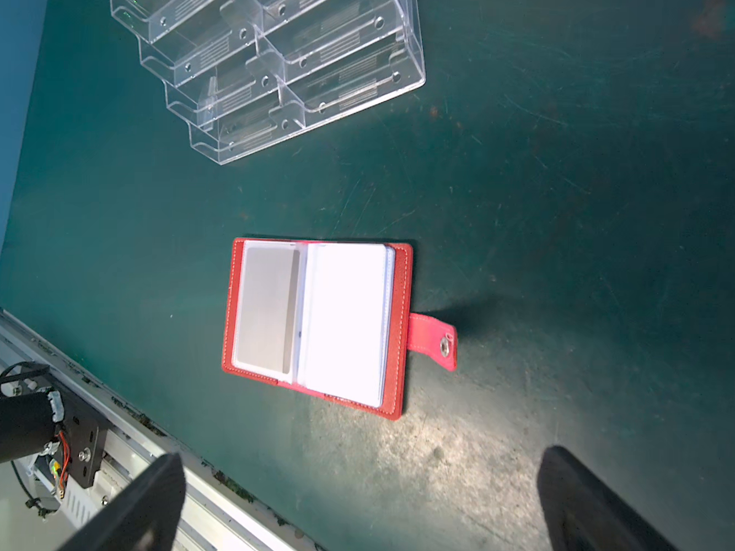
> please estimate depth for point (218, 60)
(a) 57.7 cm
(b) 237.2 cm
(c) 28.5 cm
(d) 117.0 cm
c
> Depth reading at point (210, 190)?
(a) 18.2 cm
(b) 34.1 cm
b
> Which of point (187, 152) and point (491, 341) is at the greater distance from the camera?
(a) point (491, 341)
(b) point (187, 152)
b
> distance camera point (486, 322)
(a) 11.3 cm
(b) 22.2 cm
b
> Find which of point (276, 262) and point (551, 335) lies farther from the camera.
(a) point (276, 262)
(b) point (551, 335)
a
